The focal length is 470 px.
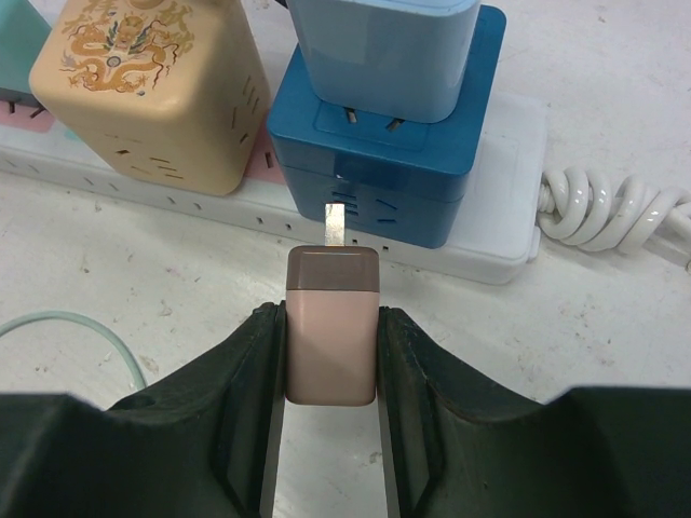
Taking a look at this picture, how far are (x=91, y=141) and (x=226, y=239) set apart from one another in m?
0.071

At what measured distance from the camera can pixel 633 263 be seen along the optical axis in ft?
0.664

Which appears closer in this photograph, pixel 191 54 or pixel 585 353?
pixel 191 54

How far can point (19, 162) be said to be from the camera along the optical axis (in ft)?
0.710

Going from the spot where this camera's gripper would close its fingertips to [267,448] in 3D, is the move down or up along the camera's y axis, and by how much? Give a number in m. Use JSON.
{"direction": "down", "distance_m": 0.029}

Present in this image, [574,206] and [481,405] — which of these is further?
[574,206]

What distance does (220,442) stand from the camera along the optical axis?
7.1 cm

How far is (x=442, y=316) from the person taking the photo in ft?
0.654

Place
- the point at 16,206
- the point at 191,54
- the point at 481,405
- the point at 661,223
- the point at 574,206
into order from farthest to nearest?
the point at 16,206, the point at 661,223, the point at 574,206, the point at 191,54, the point at 481,405

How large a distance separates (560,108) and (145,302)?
218 millimetres

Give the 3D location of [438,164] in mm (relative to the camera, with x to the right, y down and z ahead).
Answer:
(25, -25, 124)

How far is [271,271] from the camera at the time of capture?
210 mm

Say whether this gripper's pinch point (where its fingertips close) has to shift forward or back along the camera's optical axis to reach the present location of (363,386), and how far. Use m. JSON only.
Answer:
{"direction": "back", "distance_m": 0.022}

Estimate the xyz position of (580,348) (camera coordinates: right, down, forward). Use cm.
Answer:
(9.6, 3.6, 19.2)

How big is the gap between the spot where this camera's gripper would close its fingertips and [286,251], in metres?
0.070

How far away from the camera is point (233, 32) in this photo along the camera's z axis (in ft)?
0.493

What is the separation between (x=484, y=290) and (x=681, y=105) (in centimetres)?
14.0

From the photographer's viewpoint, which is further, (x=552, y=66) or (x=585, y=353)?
(x=552, y=66)

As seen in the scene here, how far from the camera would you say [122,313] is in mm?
207

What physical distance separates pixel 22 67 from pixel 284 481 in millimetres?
198

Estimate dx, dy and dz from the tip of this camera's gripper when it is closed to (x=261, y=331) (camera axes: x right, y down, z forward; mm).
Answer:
(-16, 0, -33)

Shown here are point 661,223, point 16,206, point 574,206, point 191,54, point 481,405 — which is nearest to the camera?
point 481,405

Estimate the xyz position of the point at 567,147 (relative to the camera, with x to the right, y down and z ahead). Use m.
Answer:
(0.106, -0.053, 0.223)

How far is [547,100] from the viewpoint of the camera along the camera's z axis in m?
0.232

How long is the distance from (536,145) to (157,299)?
0.175 m

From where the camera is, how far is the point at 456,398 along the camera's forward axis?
76 millimetres

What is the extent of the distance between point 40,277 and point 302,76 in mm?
164
